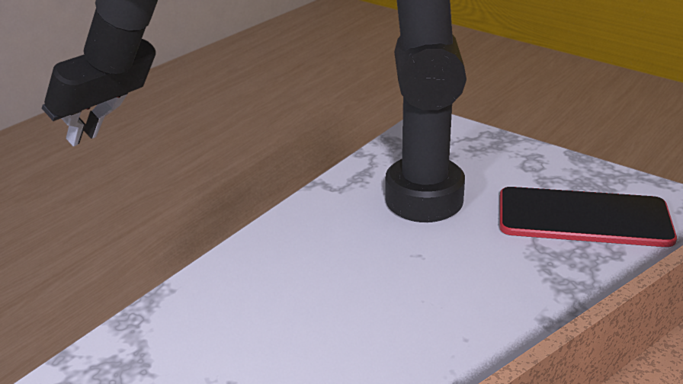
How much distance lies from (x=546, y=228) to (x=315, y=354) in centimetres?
25.6

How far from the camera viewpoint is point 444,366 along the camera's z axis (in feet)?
1.963

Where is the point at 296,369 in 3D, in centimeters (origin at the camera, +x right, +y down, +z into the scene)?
(-3.4, 13.4, 59.9)

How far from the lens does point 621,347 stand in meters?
0.570

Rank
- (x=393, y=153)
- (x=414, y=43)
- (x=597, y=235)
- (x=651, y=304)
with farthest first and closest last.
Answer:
1. (x=393, y=153)
2. (x=597, y=235)
3. (x=414, y=43)
4. (x=651, y=304)

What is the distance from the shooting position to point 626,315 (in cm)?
55.1

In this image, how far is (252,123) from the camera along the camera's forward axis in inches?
116.95

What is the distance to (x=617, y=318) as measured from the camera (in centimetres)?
54.4

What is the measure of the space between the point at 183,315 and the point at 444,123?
28.3 centimetres

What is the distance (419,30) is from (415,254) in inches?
7.80

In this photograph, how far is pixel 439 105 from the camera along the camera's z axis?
69.3cm

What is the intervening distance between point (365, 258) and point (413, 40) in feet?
0.642

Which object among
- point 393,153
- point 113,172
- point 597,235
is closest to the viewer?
point 597,235

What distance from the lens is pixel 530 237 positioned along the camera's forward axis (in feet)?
2.403

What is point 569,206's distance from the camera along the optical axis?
2.490ft

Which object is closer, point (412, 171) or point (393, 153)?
point (412, 171)

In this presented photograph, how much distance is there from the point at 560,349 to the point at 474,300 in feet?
0.513

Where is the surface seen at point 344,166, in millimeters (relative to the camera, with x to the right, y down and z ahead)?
(3, -27, 848)

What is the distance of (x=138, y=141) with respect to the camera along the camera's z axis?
2.879 meters

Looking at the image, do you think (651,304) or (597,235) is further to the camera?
(597,235)

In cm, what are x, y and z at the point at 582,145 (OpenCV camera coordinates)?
(83.8, -16.0, 276.6)

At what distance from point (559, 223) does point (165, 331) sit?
366mm

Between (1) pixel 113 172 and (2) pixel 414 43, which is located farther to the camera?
(1) pixel 113 172
